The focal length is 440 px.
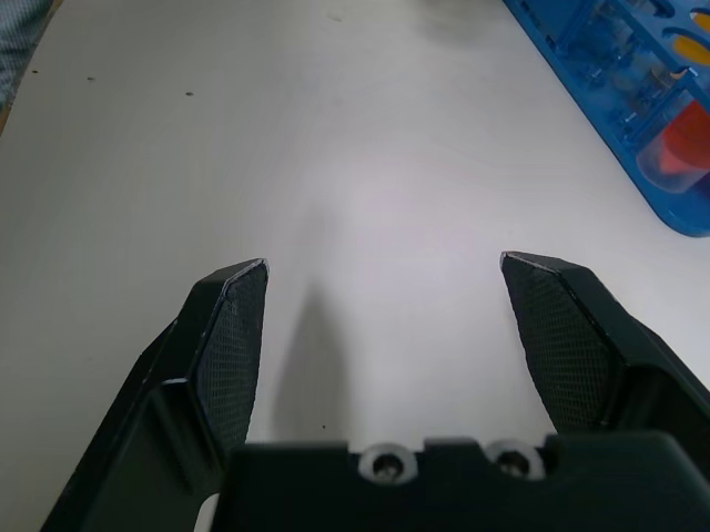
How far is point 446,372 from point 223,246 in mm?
77

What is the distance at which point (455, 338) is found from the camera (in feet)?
0.430

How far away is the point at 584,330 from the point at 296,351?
0.076m

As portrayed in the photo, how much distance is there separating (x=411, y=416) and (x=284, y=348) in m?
0.039

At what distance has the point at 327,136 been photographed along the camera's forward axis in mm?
167

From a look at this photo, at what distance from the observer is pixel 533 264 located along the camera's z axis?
0.286ft

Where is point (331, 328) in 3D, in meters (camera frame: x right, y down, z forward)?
(-0.006, 0.018, 0.128)

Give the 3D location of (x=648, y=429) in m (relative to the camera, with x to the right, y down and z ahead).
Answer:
(0.042, 0.023, 0.062)

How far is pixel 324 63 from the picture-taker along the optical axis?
190 millimetres

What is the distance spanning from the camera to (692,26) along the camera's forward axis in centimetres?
18.2

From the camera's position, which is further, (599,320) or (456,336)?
(456,336)

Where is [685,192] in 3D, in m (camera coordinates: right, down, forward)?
(0.135, -0.029, 0.176)

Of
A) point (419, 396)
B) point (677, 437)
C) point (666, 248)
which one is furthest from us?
point (666, 248)

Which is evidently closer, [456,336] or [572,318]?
[572,318]

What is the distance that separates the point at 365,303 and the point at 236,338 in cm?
6.1

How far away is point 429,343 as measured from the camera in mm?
129

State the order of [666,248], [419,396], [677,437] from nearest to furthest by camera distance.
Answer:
[677,437], [419,396], [666,248]

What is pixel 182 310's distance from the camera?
0.071 metres

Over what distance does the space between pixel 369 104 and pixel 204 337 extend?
14.1cm

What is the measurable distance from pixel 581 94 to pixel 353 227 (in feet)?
0.443

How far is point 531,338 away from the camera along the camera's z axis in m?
0.089

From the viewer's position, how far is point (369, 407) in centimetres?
11.8

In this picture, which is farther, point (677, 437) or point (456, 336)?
point (456, 336)
